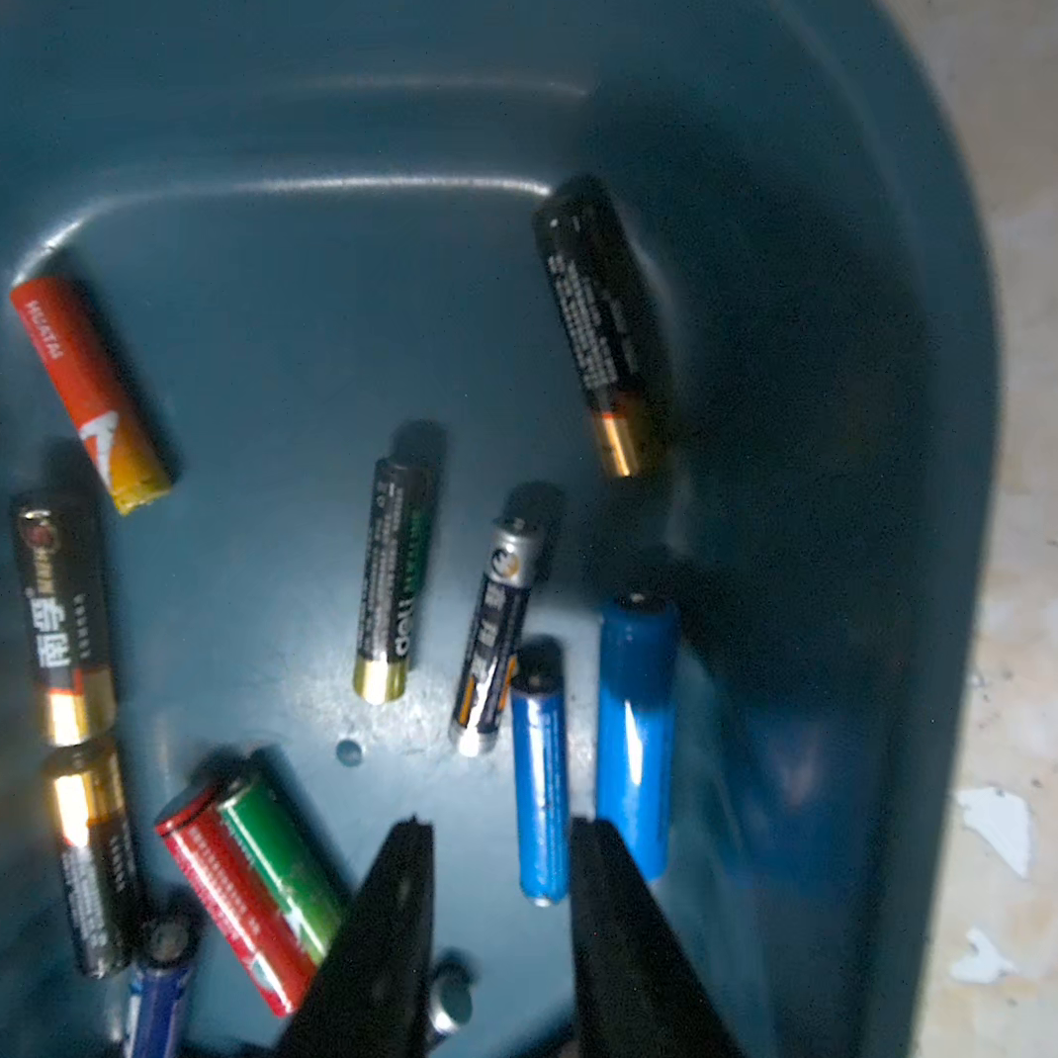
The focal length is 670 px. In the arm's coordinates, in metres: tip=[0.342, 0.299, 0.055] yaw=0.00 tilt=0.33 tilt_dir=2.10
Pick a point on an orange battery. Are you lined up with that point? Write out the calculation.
Orange battery: pixel (46, 302)
Going straight down, the gripper lands at: (501, 739)
Gap right in the image ≈ -0.081 m
Gap up in the image ≈ 0.074 m
Image right, in the arm's axes = (cos(yaw), sin(yaw)) = (cos(0.00), sin(0.00)) = (1.000, 0.000)
Image up, in the arm's axes = (-sin(yaw), cos(yaw)) = (0.000, 1.000)
Move = gap right × image right + gap up × image up = -0.081 × (1.000, 0.000) + 0.074 × (0.000, 1.000) = (-0.081, 0.074) m
New position = tip + move = (0.342, 0.299) + (-0.081, 0.074) = (0.261, 0.373) m
Distance to move = √((-0.081)² + 0.074²) = 0.110 m
Lined up (within 0.02 m)? 0.110 ≥ 0.02, so no
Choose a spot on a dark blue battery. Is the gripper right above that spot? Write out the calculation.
Dark blue battery: pixel (165, 956)
Going straight down, the gripper lands at: (501, 739)
Gap right in the image ≈ -0.073 m
Gap up in the image ≈ -0.056 m
Image right, in the arm's axes = (cos(yaw), sin(yaw)) = (cos(0.00), sin(0.00)) = (1.000, 0.000)
Image up, in the arm's axes = (-sin(yaw), cos(yaw)) = (0.000, 1.000)
Move = gap right × image right + gap up × image up = -0.073 × (1.000, 0.000) + (-0.056) × (0.000, 1.000) = (-0.073, -0.056) m
New position = tip + move = (0.342, 0.299) + (-0.073, -0.056) = (0.269, 0.243) m
Distance to move = √((-0.073)² + (-0.056)²) = 0.092 m
Lined up (within 0.02 m)? 0.092 ≥ 0.02, so no
